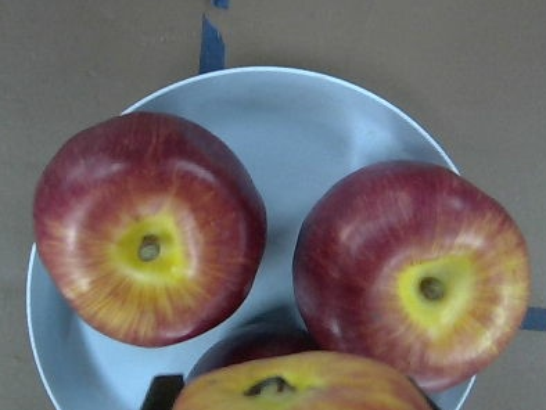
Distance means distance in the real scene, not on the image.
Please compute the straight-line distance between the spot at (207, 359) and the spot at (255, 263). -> approximately 5.7 centimeters
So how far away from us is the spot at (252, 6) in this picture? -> approximately 25.4 centimeters
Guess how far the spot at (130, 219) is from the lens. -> approximately 19.2 centimeters
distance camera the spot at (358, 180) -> approximately 21.9 centimeters
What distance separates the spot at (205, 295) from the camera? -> approximately 20.1 centimeters
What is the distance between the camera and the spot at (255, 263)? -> approximately 21.0 centimeters
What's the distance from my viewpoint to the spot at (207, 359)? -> approximately 24.7 centimeters
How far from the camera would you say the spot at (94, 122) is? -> approximately 25.7 centimeters
